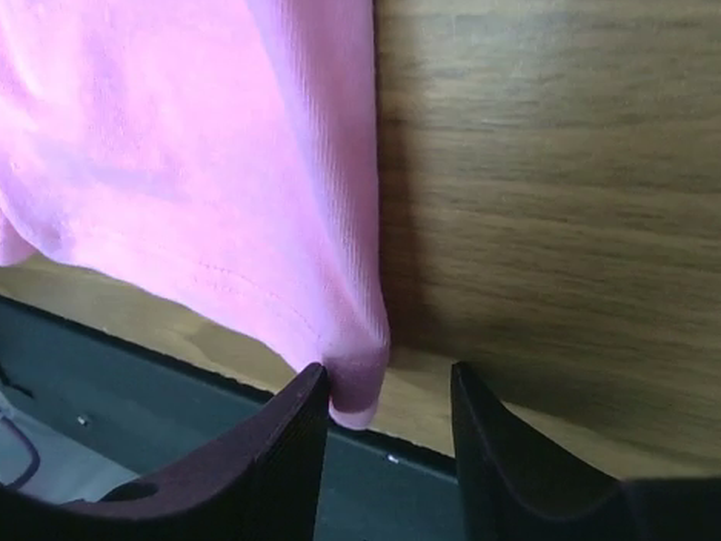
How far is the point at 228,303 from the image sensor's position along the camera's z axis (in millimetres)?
174

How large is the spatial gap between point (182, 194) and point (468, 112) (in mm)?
84

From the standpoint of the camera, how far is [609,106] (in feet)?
0.29

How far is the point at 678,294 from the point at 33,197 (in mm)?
176

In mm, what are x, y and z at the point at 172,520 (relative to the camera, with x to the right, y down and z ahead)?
(-17, 23, 57)

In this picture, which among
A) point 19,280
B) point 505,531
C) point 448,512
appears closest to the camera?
point 505,531

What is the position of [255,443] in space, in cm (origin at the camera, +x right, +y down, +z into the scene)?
(-1.6, 2.7, 9.6)

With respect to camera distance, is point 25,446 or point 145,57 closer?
point 145,57

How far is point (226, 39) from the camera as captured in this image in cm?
12.3

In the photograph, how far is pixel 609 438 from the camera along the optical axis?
5.17 inches

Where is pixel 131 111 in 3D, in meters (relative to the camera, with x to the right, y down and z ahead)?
(-0.054, -0.038, 0.149)

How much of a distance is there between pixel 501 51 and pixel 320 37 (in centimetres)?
3.1

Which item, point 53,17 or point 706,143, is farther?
point 53,17

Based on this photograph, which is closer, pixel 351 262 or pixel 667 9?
pixel 667 9

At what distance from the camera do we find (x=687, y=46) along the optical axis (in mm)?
78

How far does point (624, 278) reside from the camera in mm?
105

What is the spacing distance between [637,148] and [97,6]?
11.6 cm

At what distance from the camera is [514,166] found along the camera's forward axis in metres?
0.10

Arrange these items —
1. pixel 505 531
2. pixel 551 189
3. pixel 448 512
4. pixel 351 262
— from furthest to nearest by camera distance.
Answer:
pixel 448 512 > pixel 351 262 > pixel 551 189 > pixel 505 531

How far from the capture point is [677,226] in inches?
3.68

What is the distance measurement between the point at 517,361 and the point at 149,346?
16.9 cm

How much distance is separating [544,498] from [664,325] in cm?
5.4

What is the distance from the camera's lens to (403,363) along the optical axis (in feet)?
0.52
